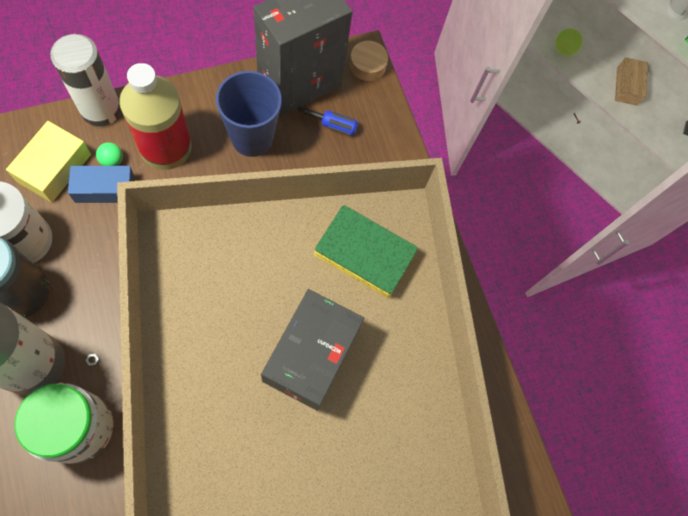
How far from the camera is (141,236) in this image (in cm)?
86.2

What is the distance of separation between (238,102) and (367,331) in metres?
0.34

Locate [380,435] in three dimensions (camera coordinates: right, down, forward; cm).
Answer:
(4.4, 21.3, 80.8)

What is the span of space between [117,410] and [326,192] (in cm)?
37.4

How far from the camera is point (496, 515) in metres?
0.74

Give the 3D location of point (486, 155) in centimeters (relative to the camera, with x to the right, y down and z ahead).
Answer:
(42.7, -30.9, 202.3)

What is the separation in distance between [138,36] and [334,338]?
63.24 inches

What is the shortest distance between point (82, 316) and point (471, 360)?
0.47 meters

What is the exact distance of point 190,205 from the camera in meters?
0.87

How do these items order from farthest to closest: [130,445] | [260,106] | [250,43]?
[250,43]
[260,106]
[130,445]

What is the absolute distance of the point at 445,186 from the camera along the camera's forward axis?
2.765 feet

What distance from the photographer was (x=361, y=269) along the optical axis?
2.781 feet

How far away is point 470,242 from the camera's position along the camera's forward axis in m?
1.93

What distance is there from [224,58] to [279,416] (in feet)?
4.95

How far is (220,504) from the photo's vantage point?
0.77 m

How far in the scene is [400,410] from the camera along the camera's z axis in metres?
0.82

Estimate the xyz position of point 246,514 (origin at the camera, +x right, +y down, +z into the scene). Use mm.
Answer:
(-111, 292, 767)

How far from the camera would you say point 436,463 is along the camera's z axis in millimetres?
803

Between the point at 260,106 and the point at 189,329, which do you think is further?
the point at 260,106

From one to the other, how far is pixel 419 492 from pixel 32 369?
1.491 feet

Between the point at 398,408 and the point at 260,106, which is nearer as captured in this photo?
the point at 398,408

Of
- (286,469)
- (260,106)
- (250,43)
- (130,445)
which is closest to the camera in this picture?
(130,445)
